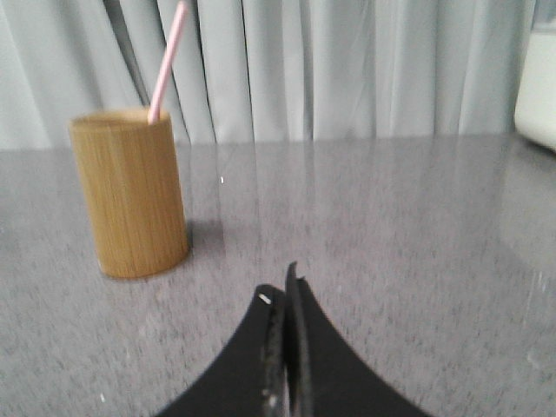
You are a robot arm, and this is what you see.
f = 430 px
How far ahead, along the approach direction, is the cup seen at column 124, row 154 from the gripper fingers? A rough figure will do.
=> 0.22 metres
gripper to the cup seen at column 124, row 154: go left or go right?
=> Left
